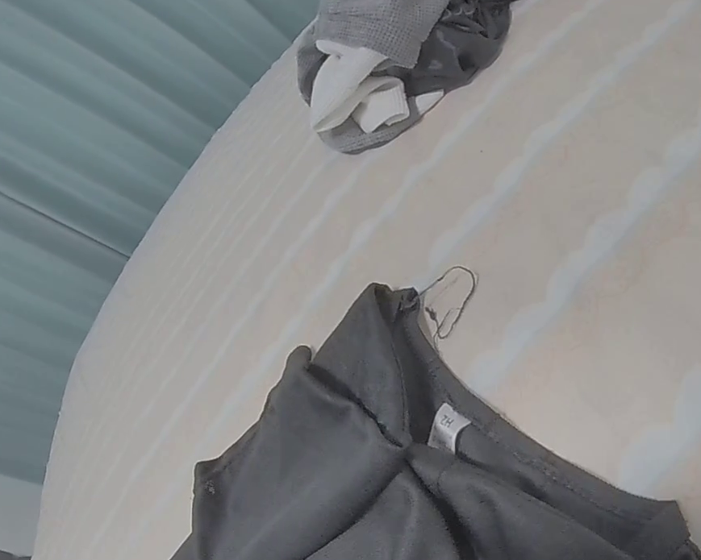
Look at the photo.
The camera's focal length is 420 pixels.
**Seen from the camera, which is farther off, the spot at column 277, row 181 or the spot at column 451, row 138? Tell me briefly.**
The spot at column 277, row 181 is the more distant one.

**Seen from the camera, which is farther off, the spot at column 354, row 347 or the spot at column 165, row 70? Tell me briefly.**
The spot at column 165, row 70 is the more distant one.

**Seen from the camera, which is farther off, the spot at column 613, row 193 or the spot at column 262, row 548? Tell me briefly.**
The spot at column 262, row 548 is the more distant one.

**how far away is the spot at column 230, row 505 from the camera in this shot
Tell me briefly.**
Roughly 0.251 m.

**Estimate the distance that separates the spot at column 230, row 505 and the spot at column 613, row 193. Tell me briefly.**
Straight line: 0.290 m.

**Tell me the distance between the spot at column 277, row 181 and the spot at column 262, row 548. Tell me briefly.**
About 0.409 m, straight-line.

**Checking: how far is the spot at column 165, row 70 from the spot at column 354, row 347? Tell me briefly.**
The distance is about 1.444 m.

